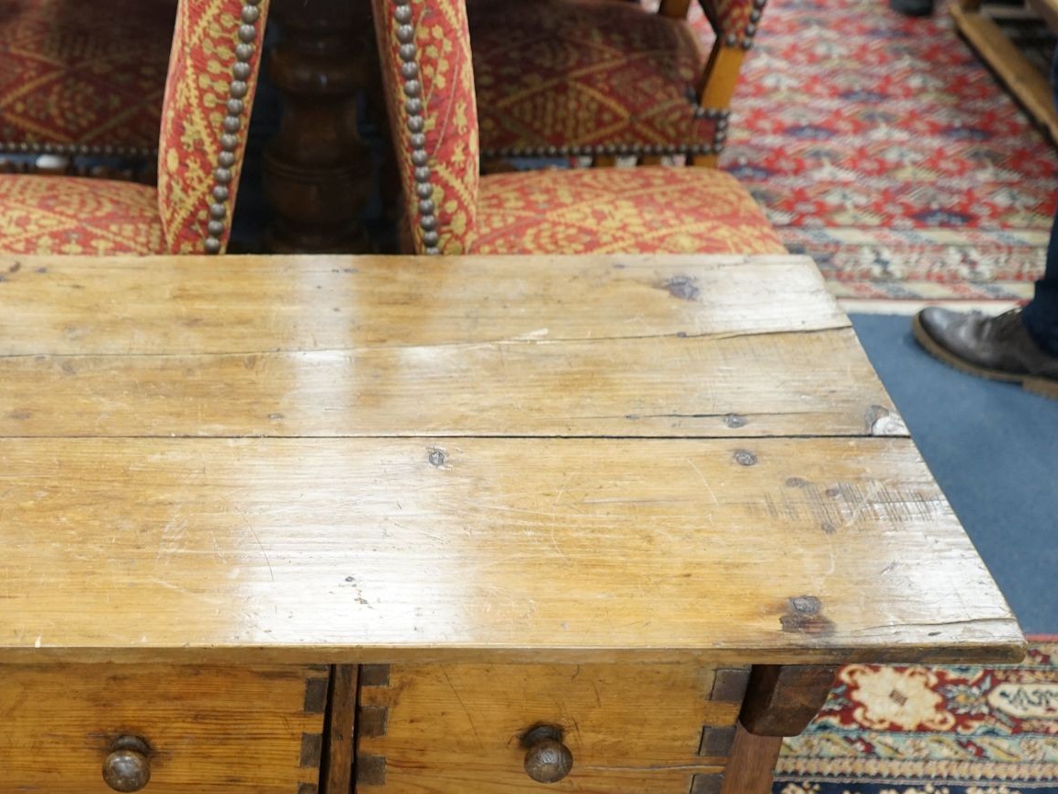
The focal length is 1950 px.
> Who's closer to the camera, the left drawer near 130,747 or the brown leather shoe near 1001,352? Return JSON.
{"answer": "left drawer"}
